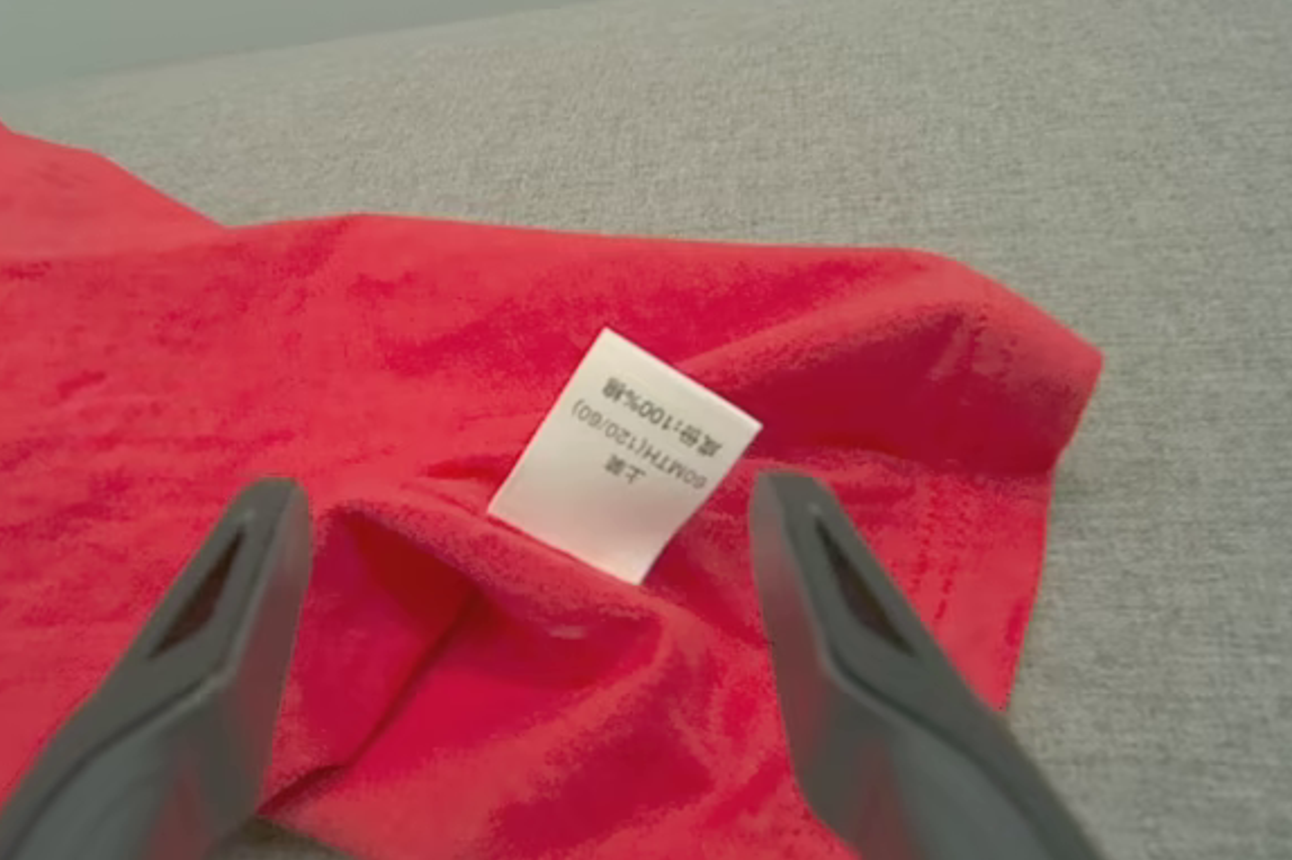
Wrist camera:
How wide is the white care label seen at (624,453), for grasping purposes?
approx. 2.5 centimeters
